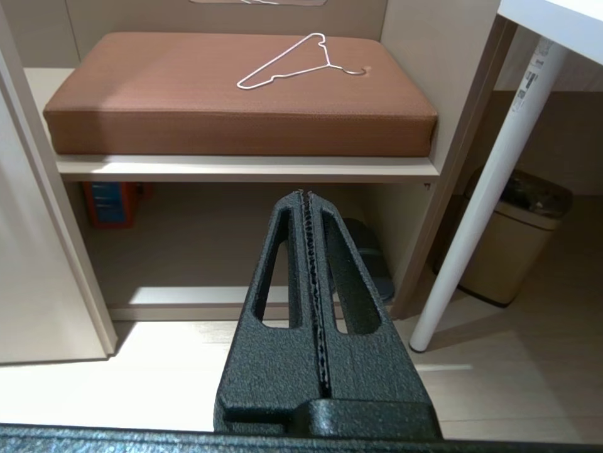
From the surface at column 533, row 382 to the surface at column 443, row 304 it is 29 centimeters.
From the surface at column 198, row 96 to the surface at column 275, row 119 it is 14 centimeters.
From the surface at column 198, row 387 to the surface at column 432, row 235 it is 57 centimeters.
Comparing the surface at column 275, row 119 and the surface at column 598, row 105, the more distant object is the surface at column 598, row 105.
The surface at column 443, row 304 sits 82 centimeters from the camera.
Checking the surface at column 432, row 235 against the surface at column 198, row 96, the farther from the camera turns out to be the surface at column 432, row 235.
